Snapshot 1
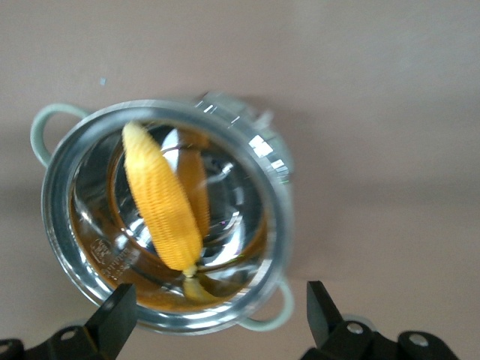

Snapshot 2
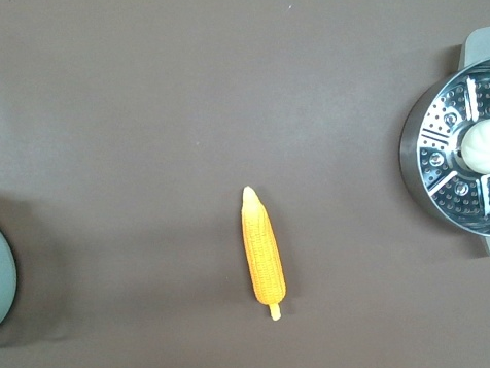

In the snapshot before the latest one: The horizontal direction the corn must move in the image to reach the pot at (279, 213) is right.
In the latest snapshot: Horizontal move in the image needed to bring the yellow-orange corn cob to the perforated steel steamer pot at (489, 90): right.
